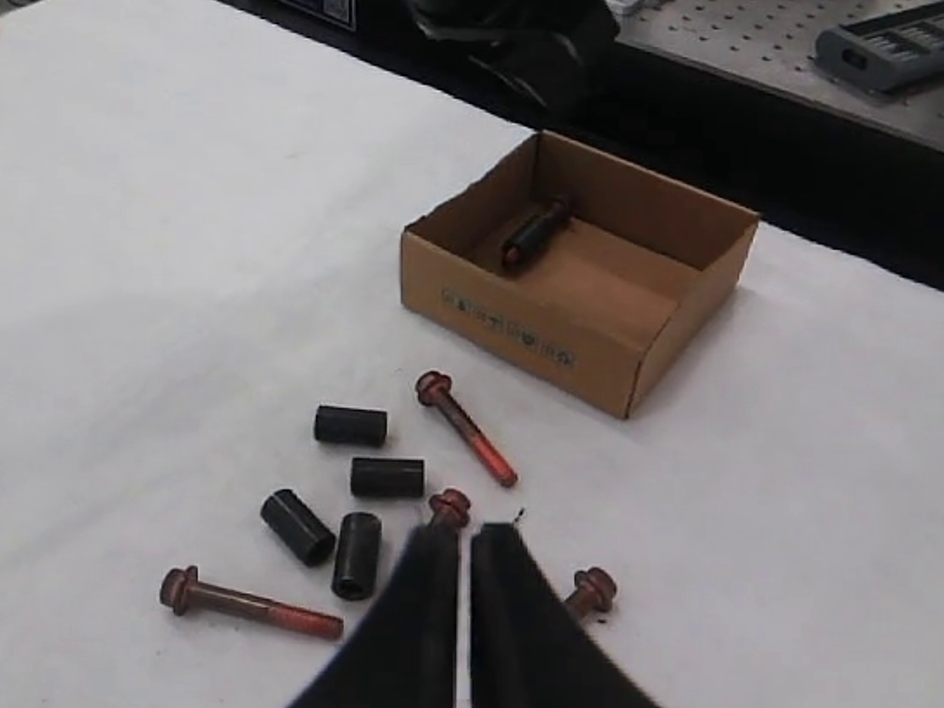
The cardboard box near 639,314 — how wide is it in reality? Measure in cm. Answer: 15.9 cm.
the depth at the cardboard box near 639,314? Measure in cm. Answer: 49.1 cm.
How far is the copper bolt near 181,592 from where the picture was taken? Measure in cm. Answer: 34.0 cm.
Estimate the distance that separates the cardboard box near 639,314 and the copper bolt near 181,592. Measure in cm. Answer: 28.9 cm.
